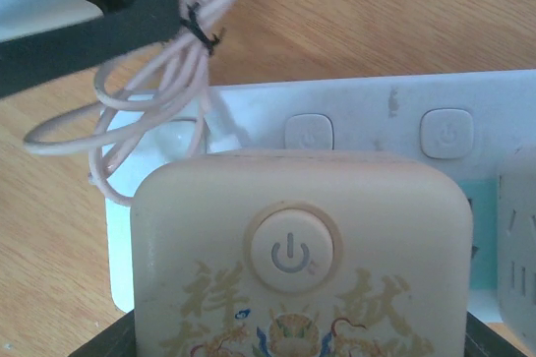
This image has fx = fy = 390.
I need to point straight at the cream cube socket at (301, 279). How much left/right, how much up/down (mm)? Right by 0 millimeters, up by 29 millimeters
